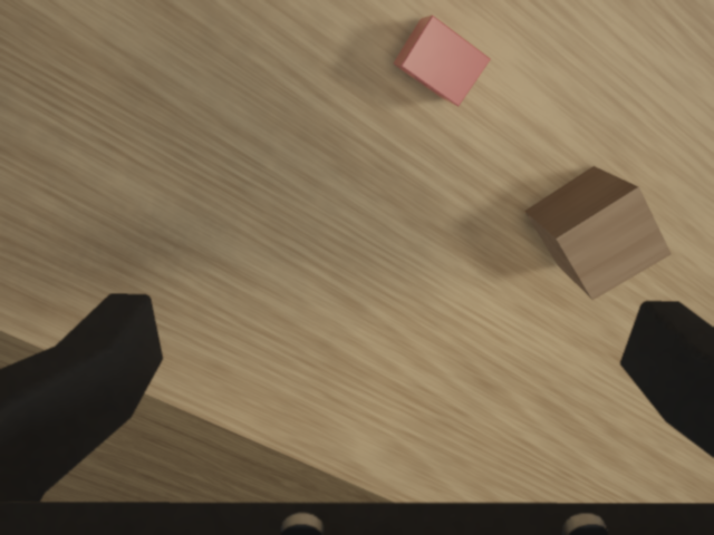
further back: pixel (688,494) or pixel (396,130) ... pixel (688,494)
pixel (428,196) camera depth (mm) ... 241
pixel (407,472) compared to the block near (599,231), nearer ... block near (599,231)
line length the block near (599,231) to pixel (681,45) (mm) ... 94
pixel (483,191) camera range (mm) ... 241
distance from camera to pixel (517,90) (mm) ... 221
